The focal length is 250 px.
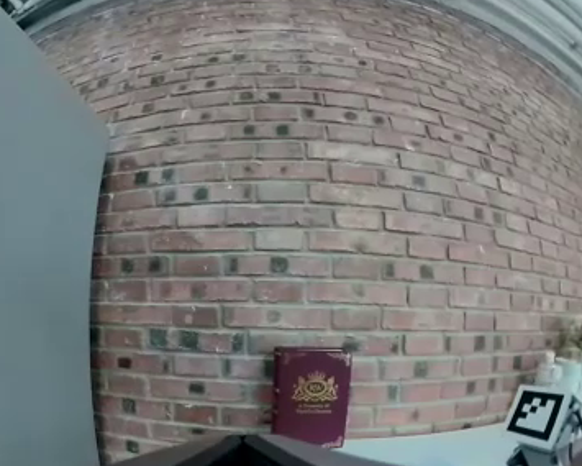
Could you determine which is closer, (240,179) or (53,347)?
(53,347)

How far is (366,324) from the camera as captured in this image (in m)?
0.534

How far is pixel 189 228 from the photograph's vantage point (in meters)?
0.552

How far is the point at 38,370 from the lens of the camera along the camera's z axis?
22.8 cm

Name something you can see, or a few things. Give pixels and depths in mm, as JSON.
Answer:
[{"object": "brick wall", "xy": [359, 179], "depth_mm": 635}]

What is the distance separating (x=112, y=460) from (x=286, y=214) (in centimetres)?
77.9

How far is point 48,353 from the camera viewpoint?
10.25 inches

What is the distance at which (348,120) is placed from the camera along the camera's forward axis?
27.00 inches

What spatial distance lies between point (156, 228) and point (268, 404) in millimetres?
490

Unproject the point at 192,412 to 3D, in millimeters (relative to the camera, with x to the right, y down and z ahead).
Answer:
(-210, 396, 421)

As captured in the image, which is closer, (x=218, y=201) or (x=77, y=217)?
(x=77, y=217)

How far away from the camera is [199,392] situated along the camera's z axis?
1.438 ft

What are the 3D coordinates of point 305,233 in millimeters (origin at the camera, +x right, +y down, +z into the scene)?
(34, 1, 577)

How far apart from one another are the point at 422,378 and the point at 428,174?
0.514 metres

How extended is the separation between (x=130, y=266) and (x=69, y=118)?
0.354 meters

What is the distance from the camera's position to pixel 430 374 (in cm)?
51.9

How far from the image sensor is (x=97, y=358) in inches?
16.71

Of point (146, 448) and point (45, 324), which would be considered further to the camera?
point (146, 448)
